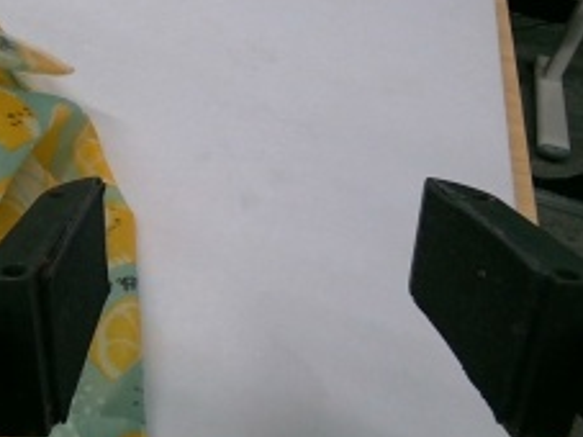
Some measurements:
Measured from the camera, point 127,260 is 183 mm away.
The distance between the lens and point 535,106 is 1536 mm.
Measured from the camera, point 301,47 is 308 mm away.
